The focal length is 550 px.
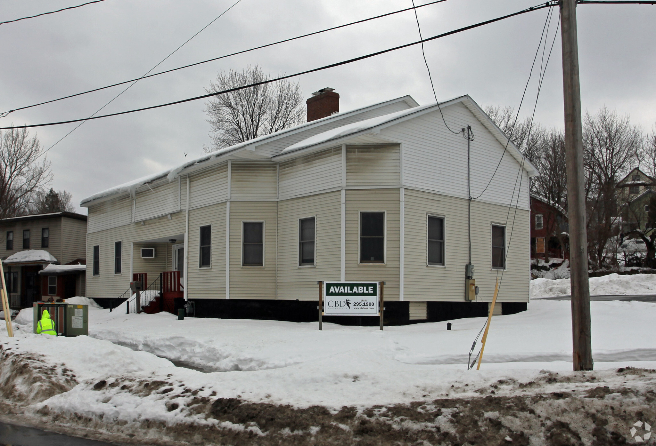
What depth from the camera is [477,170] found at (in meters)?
18.1

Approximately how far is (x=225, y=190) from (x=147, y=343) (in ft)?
19.7

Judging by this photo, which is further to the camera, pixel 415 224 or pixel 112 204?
pixel 112 204

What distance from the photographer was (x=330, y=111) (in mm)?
23453

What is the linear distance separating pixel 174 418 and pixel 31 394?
3.28 meters

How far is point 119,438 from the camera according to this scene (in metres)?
6.52

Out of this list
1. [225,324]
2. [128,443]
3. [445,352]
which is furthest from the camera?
[225,324]

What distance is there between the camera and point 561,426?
5516 mm

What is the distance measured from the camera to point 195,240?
63.4 ft

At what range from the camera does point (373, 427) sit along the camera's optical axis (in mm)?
5820

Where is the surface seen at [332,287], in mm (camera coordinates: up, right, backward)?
(-1634, 118, -14000)

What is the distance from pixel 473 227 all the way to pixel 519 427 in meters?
12.6

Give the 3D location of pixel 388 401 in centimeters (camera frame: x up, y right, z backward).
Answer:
(-217, 74, -674)

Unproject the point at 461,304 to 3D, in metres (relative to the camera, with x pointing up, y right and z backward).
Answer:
(-2.56, 4.19, -17.31)

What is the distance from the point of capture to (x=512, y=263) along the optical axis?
62.3ft

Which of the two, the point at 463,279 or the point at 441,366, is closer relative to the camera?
the point at 441,366

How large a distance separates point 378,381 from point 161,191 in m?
16.4

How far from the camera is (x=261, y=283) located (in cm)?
1764

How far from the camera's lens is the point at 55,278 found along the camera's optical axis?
106 ft

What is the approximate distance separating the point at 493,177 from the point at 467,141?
1641 mm

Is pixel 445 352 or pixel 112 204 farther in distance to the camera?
pixel 112 204

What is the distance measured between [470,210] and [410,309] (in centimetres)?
397

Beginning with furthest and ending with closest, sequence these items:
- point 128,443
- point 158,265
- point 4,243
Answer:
1. point 4,243
2. point 158,265
3. point 128,443
